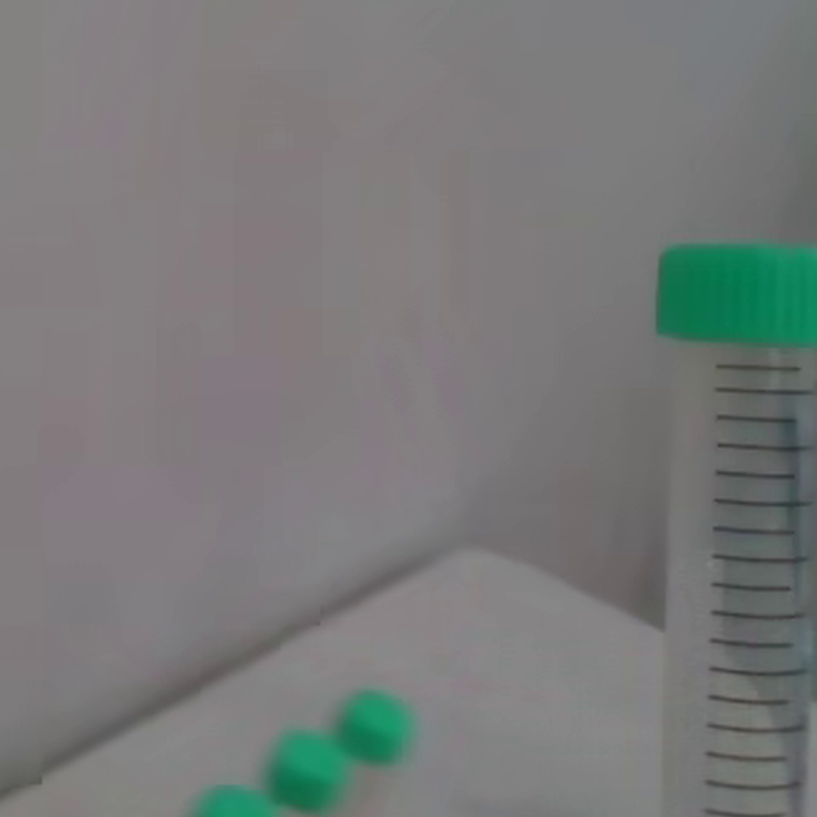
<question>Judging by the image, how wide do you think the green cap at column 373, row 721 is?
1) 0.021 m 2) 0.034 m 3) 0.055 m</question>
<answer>1)</answer>
